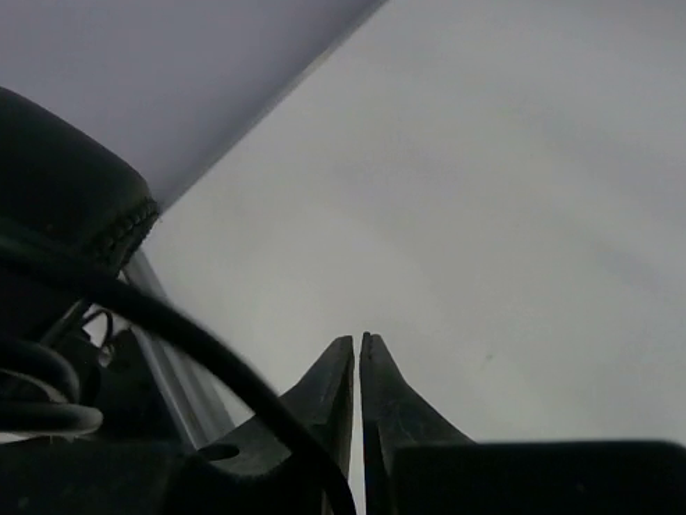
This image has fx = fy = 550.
Operator: Figure out whether the surface at x=553, y=372 or the surface at x=443, y=148 is nearer the camera.
[1] the surface at x=553, y=372
[2] the surface at x=443, y=148
Robot: 1
Operator: Figure out whether the surface at x=530, y=21 or the surface at x=308, y=70 is nearer the camera.
[1] the surface at x=308, y=70
[2] the surface at x=530, y=21
Robot: 2
Operator: Figure out whether the surface at x=441, y=290 or the surface at x=326, y=167 is nearer the camera.
[1] the surface at x=441, y=290
[2] the surface at x=326, y=167
Robot: 1
Operator: Along the viewing direction, how far away is the surface at x=629, y=419?
[1] 0.187m
[2] 0.538m
[3] 0.317m
Robot: 3
Operator: Estimate the real-world distance between the surface at x=629, y=419 and the surface at x=530, y=21.
[1] 0.794m
[2] 0.393m
Robot: 2
Operator: The surface at x=441, y=290 and the surface at x=326, y=167: distance?
[1] 0.416m
[2] 0.051m
[3] 0.207m
[4] 0.103m
Robot: 3
